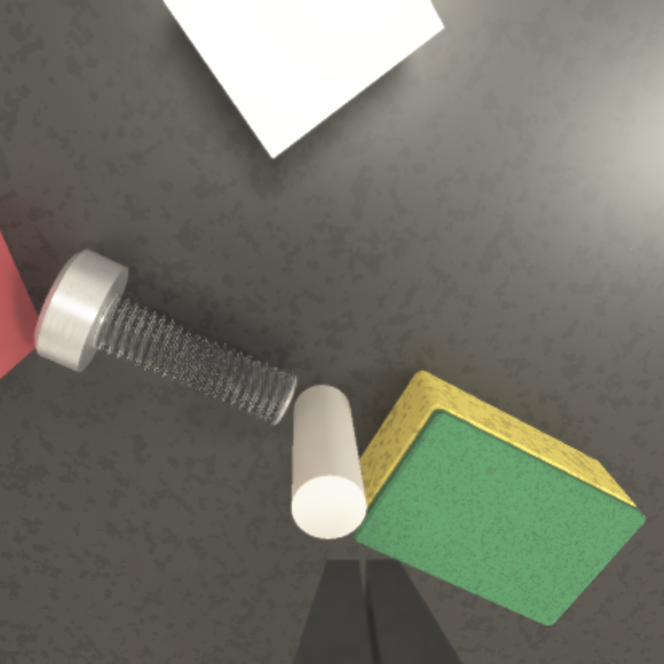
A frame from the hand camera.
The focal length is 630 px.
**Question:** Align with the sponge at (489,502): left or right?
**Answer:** Right.

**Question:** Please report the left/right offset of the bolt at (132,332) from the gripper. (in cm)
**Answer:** Left 6.8 centimetres.

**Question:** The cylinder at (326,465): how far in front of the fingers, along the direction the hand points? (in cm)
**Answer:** Around 5.2 centimetres.

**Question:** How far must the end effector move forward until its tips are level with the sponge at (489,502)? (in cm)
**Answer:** Around 7.3 centimetres.

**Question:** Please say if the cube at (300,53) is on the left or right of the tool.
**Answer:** Left.

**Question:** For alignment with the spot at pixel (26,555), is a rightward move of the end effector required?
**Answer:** Nope.

